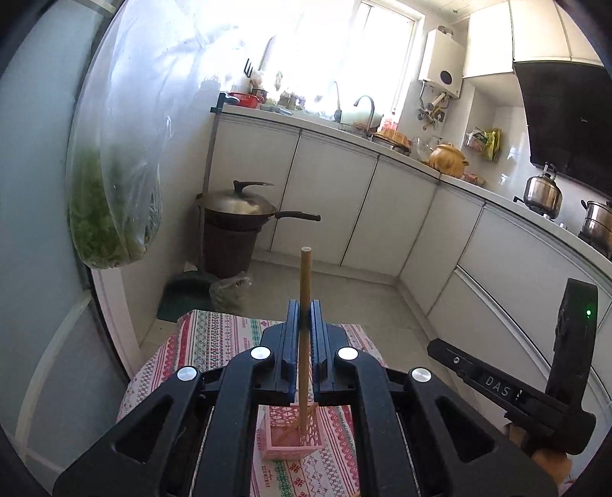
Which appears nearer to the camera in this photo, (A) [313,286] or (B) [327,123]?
(A) [313,286]

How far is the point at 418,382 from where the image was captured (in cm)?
6.4

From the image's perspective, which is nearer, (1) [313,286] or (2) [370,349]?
(2) [370,349]

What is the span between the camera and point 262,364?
76 mm

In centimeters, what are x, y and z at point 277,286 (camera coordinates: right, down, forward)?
(-13.9, 17.9, 114.7)

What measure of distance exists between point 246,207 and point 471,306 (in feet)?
3.290

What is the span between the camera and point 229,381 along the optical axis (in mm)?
64

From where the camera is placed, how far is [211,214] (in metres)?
0.815

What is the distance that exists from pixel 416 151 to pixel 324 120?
2.199 feet

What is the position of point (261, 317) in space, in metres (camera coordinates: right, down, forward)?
(-0.181, 0.275, 0.927)

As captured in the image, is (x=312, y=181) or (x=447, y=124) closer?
(x=312, y=181)

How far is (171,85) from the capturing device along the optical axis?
43.3cm

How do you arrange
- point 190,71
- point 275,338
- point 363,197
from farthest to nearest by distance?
point 363,197 → point 190,71 → point 275,338

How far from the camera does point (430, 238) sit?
1.161 metres

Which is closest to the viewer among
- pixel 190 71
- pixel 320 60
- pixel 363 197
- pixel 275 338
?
pixel 275 338

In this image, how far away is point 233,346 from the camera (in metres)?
0.450

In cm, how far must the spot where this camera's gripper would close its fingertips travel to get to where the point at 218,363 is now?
37.4

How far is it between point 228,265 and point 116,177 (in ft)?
2.904

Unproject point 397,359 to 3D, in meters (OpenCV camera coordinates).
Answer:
(0.395, 0.471, 0.883)

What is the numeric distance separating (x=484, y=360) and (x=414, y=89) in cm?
177.4

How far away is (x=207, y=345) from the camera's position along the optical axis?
435mm

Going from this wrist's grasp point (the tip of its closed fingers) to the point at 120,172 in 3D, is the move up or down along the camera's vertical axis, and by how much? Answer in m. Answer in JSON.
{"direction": "up", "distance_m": 0.084}

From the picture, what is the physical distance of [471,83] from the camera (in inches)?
42.37

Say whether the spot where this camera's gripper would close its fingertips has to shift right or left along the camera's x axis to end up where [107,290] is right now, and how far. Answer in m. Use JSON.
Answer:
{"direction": "left", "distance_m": 0.301}

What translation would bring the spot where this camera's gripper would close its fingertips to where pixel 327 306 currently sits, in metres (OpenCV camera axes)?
(0.106, 0.237, 0.986)

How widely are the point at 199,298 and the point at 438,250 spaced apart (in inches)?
44.52

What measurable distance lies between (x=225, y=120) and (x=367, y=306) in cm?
116.7
